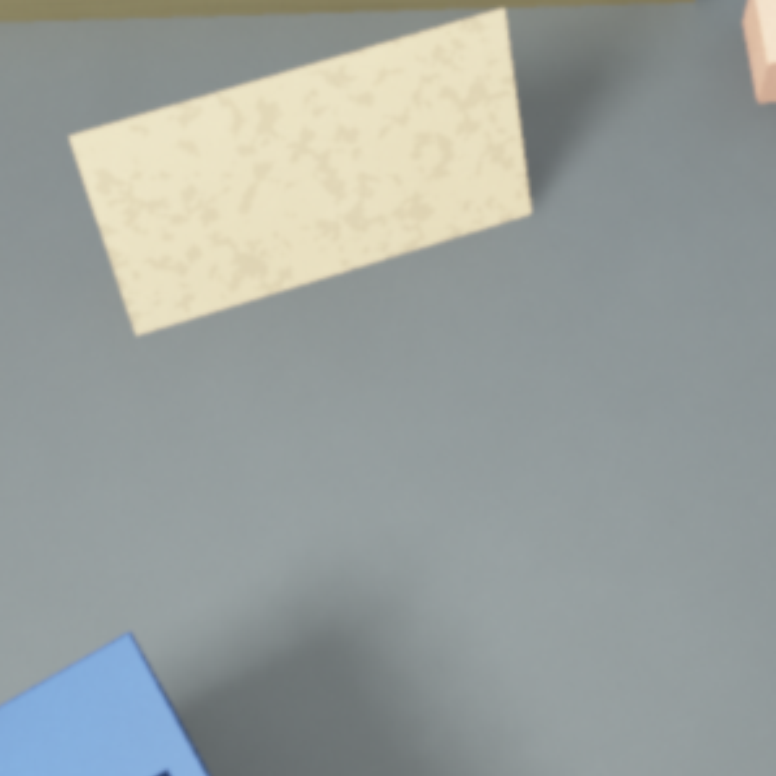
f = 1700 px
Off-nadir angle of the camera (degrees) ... 26
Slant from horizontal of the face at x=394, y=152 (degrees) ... 68
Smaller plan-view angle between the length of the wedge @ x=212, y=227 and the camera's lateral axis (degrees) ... 18
